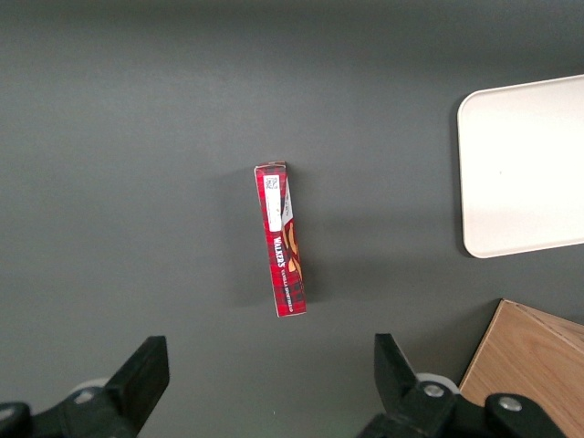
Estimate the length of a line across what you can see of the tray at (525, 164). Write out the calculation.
Real size ≈ 26.7 cm
Opposite edges: (520, 85), (525, 252)
Size in the image = √((525 - 520)² + (252 - 85)²) = 167 px
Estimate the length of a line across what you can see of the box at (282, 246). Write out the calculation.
Real size ≈ 21.4 cm
Opposite edges: (269, 162), (293, 314)
Size in the image = √((293 - 269)² + (314 - 162)²) = 154 px
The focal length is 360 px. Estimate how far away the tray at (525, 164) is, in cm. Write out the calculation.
Distance from the camera = focal length × real size / size in the image = 360 × 26.7 / 167 = 57.6 cm
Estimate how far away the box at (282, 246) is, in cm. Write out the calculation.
Distance from the camera = focal length × real size / size in the image = 360 × 21.4 / 154 = 50.0 cm
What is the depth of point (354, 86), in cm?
53.3
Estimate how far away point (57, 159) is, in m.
0.548
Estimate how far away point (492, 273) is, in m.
0.597
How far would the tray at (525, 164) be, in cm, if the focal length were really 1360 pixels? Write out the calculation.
Distance from the camera = focal length × real size / size in the image = 1360 × 26.7 / 167 = 217.4 cm
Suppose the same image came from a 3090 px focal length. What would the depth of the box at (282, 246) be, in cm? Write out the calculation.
Distance from the camera = focal length × real size / size in the image = 3090 × 21.4 / 154 = 429.4 cm
